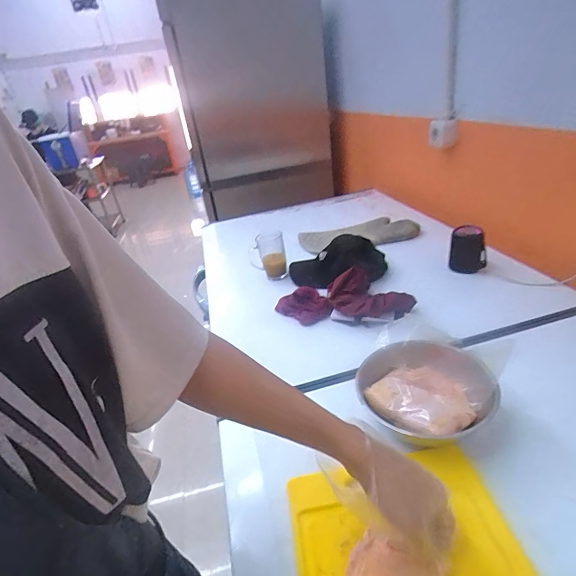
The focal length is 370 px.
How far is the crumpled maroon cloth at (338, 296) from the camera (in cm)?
87.1
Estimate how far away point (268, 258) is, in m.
1.028
